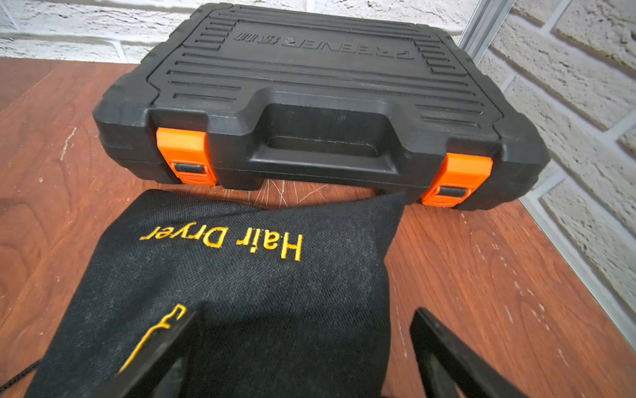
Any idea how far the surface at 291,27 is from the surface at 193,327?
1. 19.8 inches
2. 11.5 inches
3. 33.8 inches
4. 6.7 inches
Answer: 2.
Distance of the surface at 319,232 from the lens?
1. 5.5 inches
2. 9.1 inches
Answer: 1.
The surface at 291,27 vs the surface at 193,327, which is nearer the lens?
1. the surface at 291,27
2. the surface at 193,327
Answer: 2.
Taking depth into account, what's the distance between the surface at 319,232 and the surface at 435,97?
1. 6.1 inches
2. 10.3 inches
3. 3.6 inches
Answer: 1.
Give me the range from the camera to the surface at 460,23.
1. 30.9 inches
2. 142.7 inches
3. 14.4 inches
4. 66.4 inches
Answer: 3.
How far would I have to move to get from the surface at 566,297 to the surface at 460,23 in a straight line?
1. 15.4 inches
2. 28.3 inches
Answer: 1.
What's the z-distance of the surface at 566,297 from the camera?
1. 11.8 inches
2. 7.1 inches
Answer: 2.
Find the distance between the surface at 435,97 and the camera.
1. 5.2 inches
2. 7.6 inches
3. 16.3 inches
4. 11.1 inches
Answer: 2.
